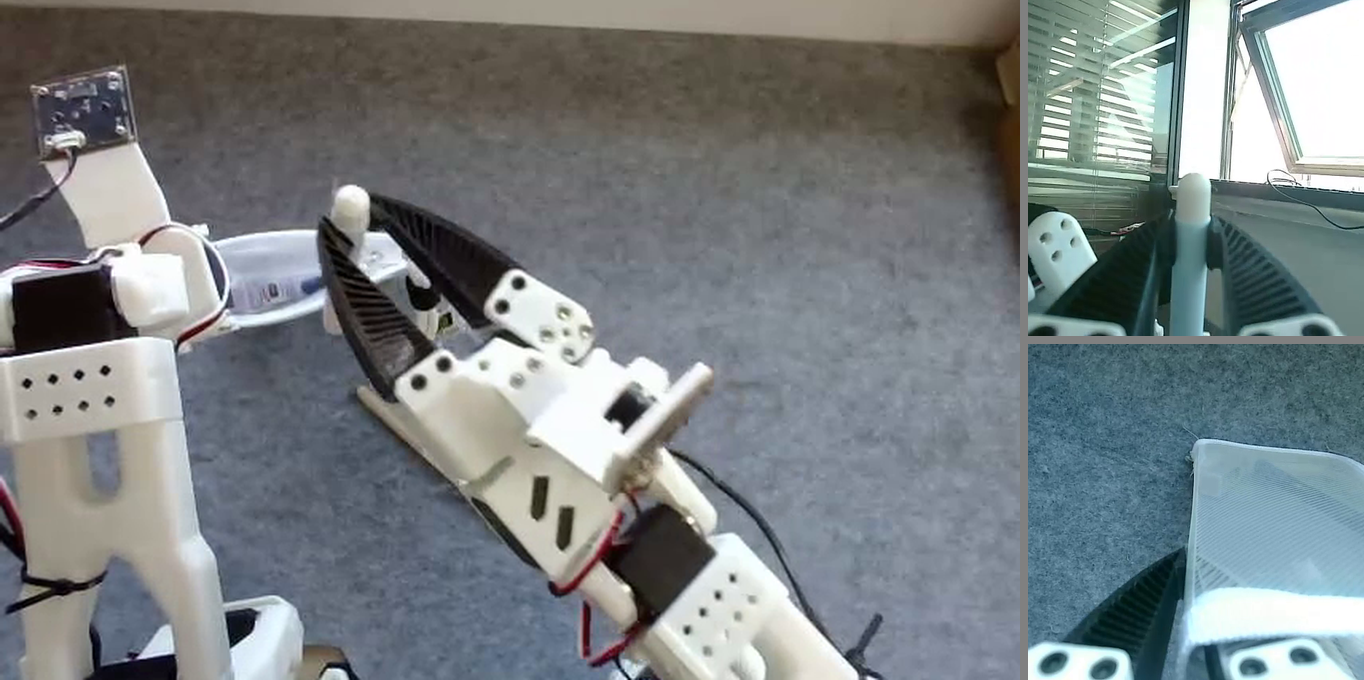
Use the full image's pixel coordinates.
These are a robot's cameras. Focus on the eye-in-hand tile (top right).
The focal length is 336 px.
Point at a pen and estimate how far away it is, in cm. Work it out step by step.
Position in the image: (1190, 232)
Edge pixels: (1175, 253), (1205, 255)
Size in pixels = √((1205 − 1175)² + (255 − 253)²) = 30 px
True size ≈ 1.1 cm
Distance = focal length × true size ÷ size in pixels = 336 × 1.1 ÷ 30 = 12.3 cm
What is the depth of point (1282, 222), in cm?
58.2
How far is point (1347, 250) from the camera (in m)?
0.493
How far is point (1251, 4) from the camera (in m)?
0.961
